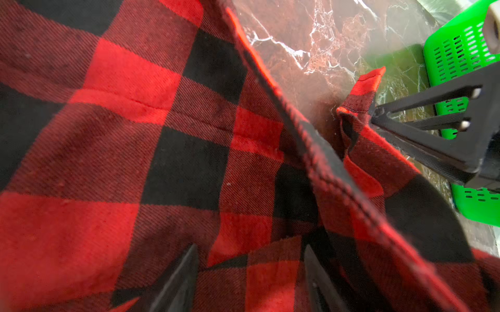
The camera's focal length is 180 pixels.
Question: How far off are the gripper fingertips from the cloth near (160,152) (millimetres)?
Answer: 68 millimetres.

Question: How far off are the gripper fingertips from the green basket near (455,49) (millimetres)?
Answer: 424 millimetres.

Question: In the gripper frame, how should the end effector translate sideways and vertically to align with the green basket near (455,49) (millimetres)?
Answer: Right 327 millimetres, up 104 millimetres.

